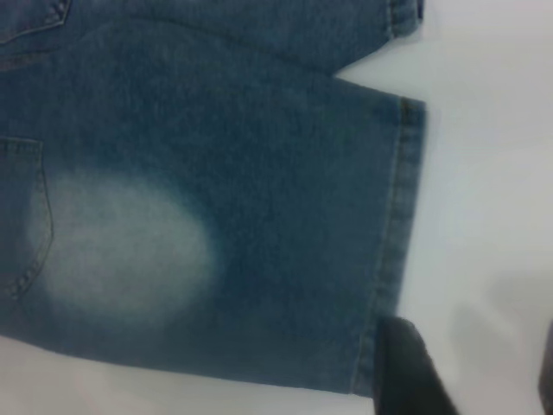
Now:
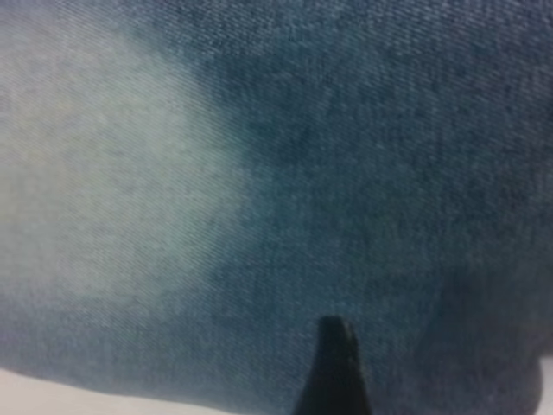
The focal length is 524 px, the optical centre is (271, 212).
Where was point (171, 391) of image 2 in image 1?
[248, 374]
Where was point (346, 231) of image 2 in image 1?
[341, 289]
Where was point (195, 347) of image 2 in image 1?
[265, 347]
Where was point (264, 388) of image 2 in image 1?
[298, 367]
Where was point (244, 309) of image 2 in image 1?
[292, 327]
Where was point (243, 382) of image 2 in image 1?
[288, 365]
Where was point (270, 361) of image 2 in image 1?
[303, 352]
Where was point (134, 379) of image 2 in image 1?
[228, 367]
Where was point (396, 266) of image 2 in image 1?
[361, 305]
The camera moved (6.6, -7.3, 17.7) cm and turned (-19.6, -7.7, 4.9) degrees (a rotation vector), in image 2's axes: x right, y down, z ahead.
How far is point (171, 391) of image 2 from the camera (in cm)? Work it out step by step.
In image 1: (248, 374)
Lens distortion: small
Corrected for the turn = (248, 374) rotated by (19.6, 7.7, -4.9) degrees = (324, 188)
Disparity in y = 188 - 391 = -203 px
Pixels from centre = 188 - 212 = -24 px
Depth = (focal length * move down - pixels from centre * move ahead) / disparity = (524 * (-7.3) - (-24) * 17.7) / (-203) = (-3825.2 - (-424.8)) / (-203) = -3400.4 / (-203) = 16.8 cm
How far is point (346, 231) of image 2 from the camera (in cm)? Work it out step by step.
In image 1: (341, 289)
Lens distortion: small
Corrected for the turn = (341, 289) rotated by (19.6, 7.7, -4.9) degrees = (415, 98)
Disparity in y = 98 - 231 = -133 px
Pixels from centre = 98 - 212 = -114 px
Depth = (focal length * move down - pixels from centre * move ahead) / disparity = (524 * (-7.3) - (-114) * 17.7) / (-133) = (-3825.2 - (-2017.8)) / (-133) = -1807.4 / (-133) = 13.6 cm
